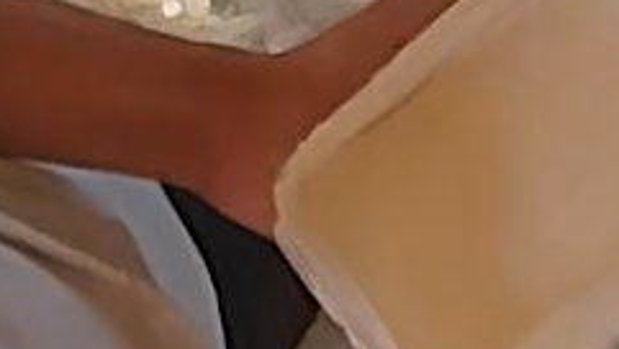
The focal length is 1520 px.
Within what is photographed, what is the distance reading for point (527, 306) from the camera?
1.701ft

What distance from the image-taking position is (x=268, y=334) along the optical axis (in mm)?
1233

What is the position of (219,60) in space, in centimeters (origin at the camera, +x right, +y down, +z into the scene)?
(-3.0, -3.9, 52.1)

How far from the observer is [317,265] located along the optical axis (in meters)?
0.495

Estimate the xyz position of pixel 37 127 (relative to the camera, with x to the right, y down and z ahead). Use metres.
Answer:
(-0.092, -0.016, 0.524)

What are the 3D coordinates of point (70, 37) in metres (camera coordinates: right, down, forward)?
(-0.080, -0.046, 0.517)

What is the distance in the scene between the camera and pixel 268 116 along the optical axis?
520mm

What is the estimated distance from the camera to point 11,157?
0.530 m

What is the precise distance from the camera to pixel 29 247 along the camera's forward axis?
1.676 ft

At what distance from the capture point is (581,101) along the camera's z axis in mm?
555

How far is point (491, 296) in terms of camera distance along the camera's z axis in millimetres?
524

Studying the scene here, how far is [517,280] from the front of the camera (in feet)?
1.720
